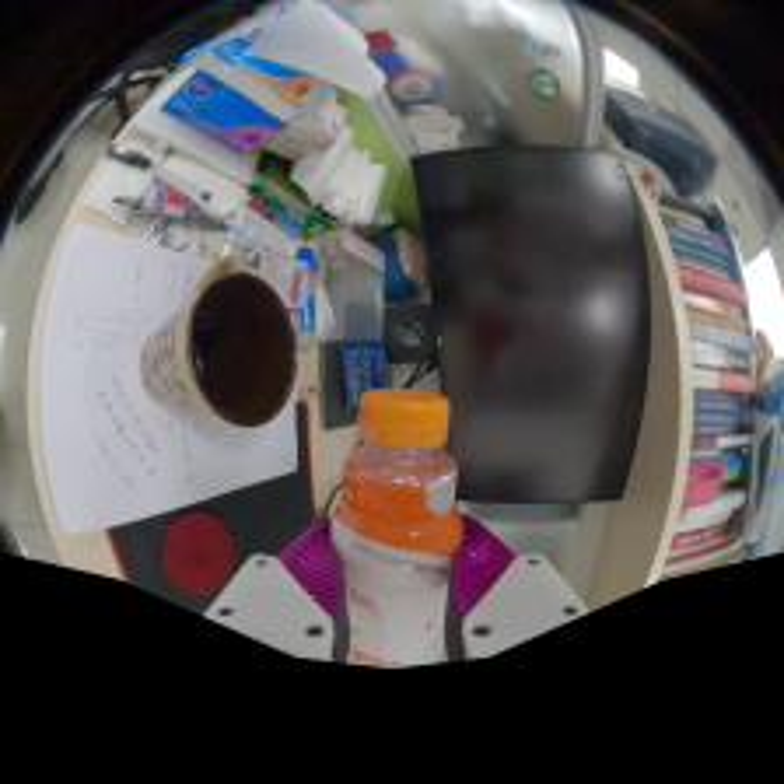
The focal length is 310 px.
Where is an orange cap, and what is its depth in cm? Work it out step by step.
Pixel: (404, 421)
Edges: (358, 418), (446, 418)
Apparent size = 446 - 358 = 88 px
Physical size ≈ 3.0 cm
Distance from the camera = focal length * physical size / apparent size = 310 * 3.0 / 88 = 10.6 cm
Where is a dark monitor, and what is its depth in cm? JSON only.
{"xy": [537, 309], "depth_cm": 36.5}
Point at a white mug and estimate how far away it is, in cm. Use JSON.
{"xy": [232, 351], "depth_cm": 20.9}
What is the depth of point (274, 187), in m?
0.281
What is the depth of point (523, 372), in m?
0.399
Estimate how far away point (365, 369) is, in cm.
47.1
